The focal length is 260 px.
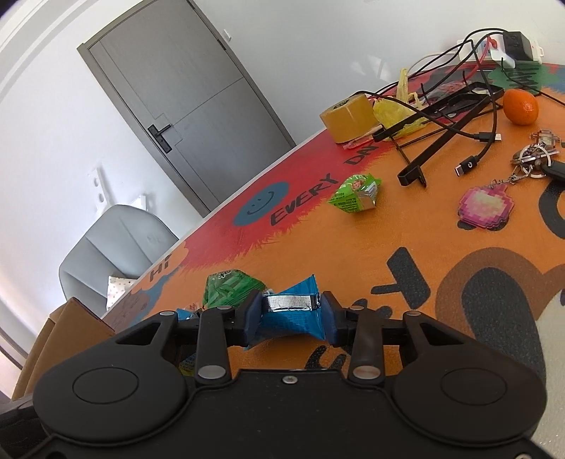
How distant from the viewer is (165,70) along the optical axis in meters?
1.375

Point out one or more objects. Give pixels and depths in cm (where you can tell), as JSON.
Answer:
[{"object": "pink keychain", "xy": [486, 208], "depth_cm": 14.1}, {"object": "power strip", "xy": [536, 52]}, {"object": "blue foil packet", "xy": [292, 317], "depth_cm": 11.9}]

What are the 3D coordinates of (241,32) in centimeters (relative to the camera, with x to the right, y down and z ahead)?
(-28.2, -114.7, 117.0)

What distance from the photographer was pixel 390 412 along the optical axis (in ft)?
0.139

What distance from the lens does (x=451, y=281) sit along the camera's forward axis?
0.416 ft

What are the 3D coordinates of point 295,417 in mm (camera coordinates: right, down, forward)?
(1, 37, 43)

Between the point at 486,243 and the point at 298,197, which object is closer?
the point at 486,243

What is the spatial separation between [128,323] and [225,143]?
5.216ft

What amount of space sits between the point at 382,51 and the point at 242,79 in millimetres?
1271

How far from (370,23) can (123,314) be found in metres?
0.905

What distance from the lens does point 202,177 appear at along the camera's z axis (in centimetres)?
172.7

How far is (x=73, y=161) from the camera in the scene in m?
1.319

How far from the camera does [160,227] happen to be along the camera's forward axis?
0.826 m

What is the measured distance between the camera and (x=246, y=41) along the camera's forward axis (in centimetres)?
121.6

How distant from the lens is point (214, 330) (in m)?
0.078

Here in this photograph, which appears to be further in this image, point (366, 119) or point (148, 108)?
point (148, 108)

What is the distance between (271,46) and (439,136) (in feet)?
3.938

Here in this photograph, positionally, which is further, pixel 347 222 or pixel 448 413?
pixel 347 222
